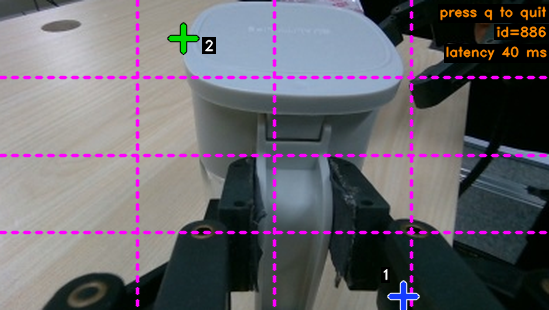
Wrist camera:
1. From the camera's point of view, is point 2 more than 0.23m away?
Yes.
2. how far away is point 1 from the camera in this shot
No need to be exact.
0.07m.
